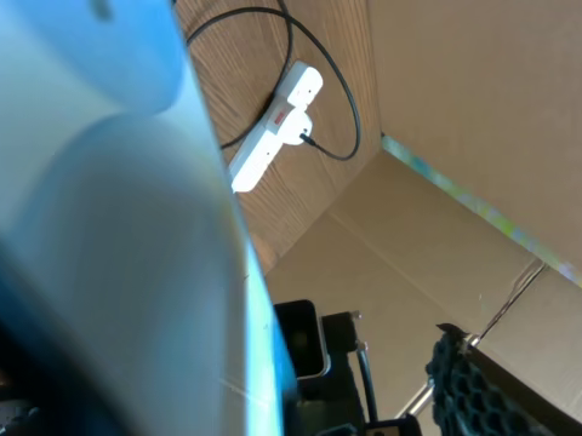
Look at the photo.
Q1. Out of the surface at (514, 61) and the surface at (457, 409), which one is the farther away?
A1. The surface at (514, 61)

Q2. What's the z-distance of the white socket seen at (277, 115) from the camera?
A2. 531 mm

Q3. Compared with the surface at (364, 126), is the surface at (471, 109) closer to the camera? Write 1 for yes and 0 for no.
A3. 1

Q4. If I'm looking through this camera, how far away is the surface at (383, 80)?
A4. 744 mm

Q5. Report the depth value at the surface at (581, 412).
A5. 765 mm

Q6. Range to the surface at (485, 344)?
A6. 834 mm

